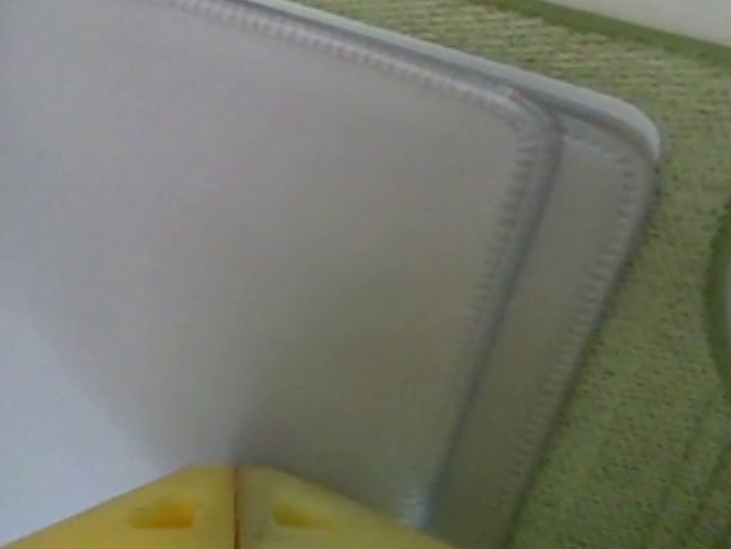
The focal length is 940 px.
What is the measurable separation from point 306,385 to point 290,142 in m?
0.023

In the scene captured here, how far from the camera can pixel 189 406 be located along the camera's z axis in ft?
0.309

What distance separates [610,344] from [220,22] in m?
0.042

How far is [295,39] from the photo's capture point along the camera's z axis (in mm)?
79

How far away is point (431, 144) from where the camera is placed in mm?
78

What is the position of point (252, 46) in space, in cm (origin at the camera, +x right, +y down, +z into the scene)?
(-1.0, -2.0, 8.0)

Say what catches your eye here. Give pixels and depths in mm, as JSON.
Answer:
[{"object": "card holder", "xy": [612, 323], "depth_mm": 80}]

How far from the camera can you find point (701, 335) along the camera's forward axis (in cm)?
7.9

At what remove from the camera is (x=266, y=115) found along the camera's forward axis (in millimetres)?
82

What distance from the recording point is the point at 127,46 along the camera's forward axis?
8.2 cm

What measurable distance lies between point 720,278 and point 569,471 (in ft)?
0.071

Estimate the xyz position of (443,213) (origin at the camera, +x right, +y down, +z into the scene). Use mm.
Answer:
(6, -5, 80)

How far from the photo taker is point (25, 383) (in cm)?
9.8

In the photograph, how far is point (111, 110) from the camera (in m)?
0.084

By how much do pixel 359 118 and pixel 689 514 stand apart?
0.140 feet
